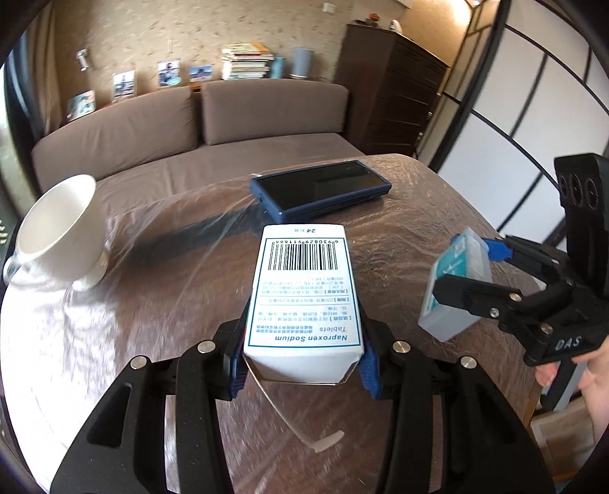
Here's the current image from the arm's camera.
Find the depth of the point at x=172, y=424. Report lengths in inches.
3.6 in
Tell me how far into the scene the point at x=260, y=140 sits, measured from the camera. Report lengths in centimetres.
120.5 cm
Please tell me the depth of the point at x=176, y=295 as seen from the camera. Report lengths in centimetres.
15.0 cm
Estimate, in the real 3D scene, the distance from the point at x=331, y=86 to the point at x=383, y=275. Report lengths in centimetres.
145.1 cm
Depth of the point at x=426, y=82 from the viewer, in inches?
49.8 in
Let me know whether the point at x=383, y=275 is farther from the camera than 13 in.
no
